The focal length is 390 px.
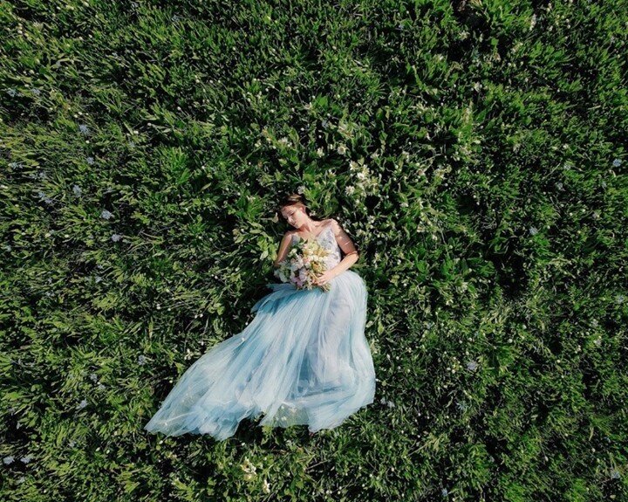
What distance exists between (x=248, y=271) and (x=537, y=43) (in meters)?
3.44

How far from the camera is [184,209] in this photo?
3.66 meters

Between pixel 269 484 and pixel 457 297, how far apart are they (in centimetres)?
247

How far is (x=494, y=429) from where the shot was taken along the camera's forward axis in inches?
147

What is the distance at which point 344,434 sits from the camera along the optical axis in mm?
3656

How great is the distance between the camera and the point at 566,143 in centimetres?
372

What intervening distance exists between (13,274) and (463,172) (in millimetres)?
4282

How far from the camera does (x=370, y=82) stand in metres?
3.66

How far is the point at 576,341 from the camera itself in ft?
12.4

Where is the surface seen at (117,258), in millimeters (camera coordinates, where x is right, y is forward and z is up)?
(-1847, 3668, -74)

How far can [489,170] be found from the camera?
12.1 ft

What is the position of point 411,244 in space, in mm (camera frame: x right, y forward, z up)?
(919, 3691, 58)

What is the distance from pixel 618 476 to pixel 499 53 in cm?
420

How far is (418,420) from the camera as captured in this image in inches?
146

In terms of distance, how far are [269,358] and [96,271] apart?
1820 millimetres

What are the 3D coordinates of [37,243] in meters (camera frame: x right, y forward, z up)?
(-2.56, 3.62, 0.07)

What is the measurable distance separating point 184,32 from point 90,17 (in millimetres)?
872

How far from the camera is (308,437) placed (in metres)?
3.70
